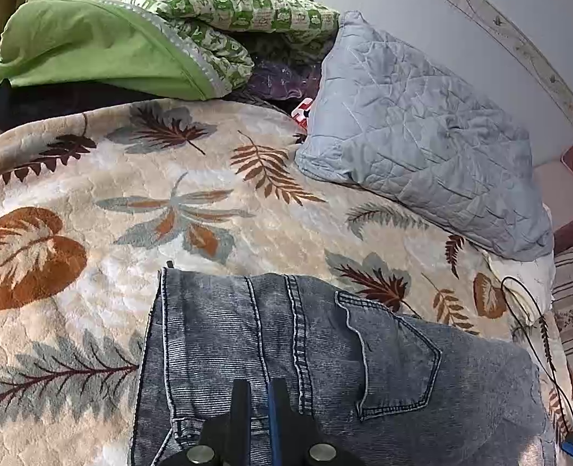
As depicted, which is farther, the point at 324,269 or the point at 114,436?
the point at 324,269

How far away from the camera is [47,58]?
13.69 inches

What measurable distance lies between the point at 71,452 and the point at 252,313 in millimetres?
164

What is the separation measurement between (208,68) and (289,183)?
22.8 cm

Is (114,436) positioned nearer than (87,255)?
Yes

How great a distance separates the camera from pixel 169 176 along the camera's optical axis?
0.401 metres

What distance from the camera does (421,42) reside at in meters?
0.817

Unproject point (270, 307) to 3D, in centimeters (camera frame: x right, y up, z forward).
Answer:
(-1.2, -5.5, 24.5)

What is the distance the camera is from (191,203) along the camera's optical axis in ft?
1.250

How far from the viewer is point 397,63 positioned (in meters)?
0.597

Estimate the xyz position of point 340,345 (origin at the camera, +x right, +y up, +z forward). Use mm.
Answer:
(44, -87, 252)

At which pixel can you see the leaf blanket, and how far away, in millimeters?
(37, 254), 238 millimeters

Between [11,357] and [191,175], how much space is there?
307mm

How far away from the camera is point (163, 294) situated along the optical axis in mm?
223

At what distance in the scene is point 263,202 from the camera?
43.8 cm

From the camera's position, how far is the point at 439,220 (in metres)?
0.638

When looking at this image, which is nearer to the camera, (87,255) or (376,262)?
(87,255)

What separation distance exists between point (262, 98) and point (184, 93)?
0.214 meters
